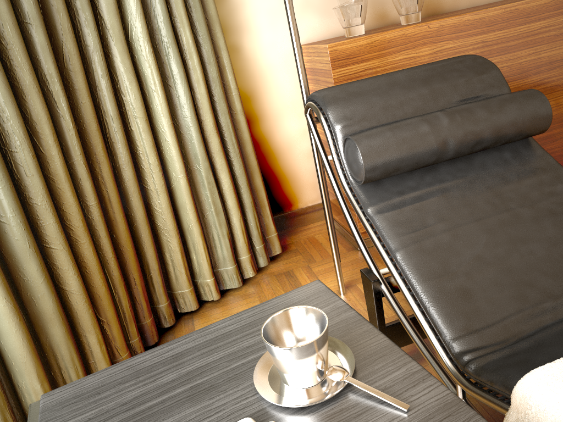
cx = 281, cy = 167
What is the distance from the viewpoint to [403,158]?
121 centimetres

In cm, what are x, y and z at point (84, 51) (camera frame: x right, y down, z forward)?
(-62, -36, 153)

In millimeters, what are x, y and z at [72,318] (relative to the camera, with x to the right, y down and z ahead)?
(-598, 434, 1388)

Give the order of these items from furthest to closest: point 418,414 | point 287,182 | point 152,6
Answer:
point 287,182
point 152,6
point 418,414

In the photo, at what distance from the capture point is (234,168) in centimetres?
202

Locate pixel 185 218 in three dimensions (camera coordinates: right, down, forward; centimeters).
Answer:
(-37, 20, 185)

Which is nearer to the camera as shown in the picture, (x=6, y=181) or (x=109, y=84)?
(x=6, y=181)

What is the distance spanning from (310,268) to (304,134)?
2.24ft

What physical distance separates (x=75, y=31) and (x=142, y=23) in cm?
23

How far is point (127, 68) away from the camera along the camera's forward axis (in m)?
1.63

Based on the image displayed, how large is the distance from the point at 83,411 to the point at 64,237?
2.34 ft

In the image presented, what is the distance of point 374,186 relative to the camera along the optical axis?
1282mm

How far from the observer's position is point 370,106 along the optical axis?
4.44 ft

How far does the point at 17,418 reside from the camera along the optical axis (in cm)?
127

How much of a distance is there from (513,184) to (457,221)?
0.69 feet

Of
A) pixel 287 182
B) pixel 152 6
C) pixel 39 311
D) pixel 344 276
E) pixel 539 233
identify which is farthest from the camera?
pixel 287 182

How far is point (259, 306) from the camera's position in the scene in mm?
901

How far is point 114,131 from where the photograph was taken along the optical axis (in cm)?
161

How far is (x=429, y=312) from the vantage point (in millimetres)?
1041

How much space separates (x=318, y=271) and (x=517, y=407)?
131 centimetres

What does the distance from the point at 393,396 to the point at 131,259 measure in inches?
47.5

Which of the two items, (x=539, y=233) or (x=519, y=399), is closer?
(x=519, y=399)

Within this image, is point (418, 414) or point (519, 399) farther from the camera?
point (519, 399)
